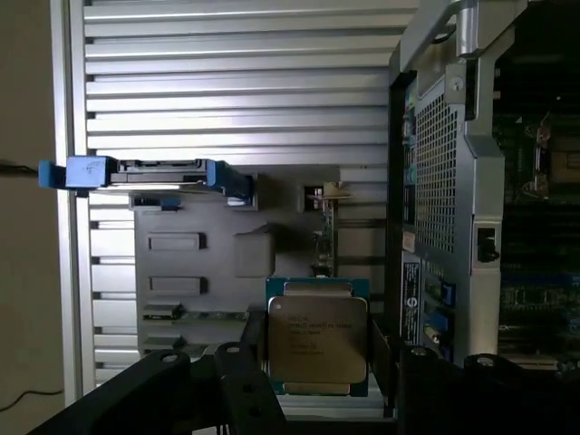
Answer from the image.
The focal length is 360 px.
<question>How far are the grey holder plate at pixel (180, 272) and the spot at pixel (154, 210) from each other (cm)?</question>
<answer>6.8 cm.</answer>
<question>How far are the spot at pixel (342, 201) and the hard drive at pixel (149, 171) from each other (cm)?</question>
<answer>20.6 cm.</answer>
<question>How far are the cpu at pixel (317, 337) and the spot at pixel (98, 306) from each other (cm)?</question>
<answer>33.5 cm.</answer>
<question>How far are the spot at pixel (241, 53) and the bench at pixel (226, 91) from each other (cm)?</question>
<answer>4.3 cm.</answer>
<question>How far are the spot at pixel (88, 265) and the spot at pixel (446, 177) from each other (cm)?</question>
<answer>36.2 cm.</answer>
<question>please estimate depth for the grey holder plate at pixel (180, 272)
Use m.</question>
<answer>0.367 m.</answer>
